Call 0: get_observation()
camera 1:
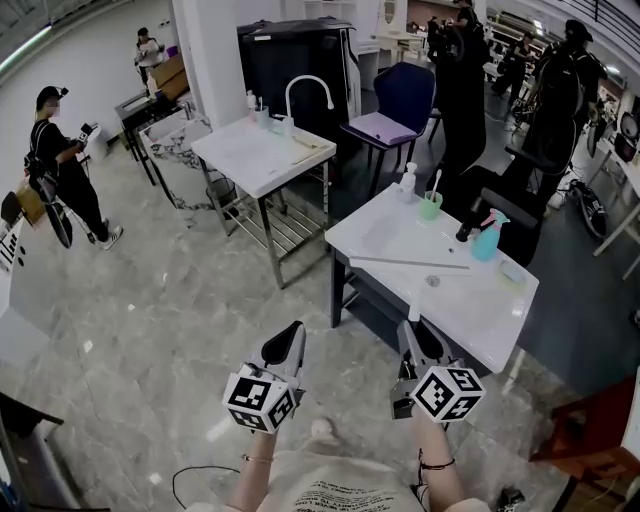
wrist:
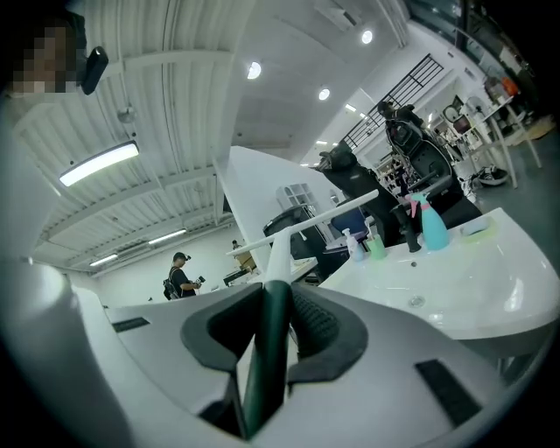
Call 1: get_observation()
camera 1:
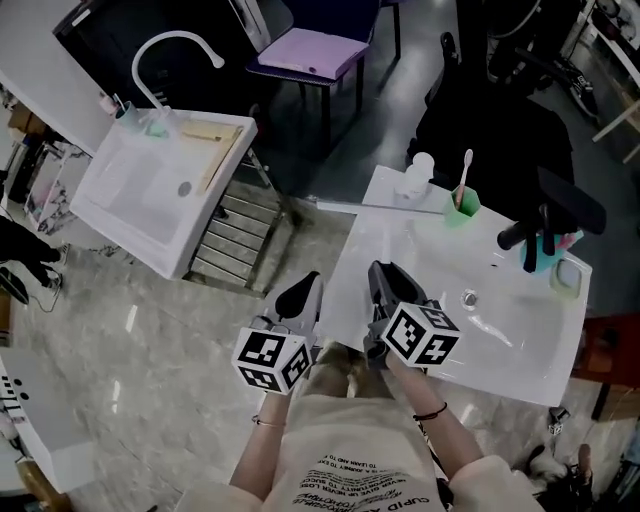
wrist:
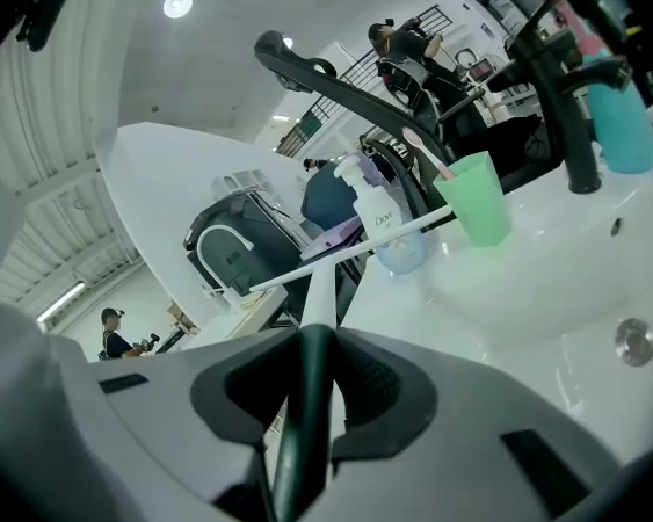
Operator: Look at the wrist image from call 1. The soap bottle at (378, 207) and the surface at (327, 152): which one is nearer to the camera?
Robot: the soap bottle at (378, 207)
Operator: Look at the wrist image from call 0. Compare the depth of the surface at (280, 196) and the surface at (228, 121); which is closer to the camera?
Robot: the surface at (228, 121)
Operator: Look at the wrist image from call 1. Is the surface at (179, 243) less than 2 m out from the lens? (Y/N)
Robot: Y
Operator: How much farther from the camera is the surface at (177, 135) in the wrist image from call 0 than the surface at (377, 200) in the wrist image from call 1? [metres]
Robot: 1.2 m
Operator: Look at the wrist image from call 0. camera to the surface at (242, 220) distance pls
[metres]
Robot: about 1.7 m
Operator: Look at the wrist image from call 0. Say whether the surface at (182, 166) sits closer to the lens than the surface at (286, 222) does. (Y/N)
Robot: N
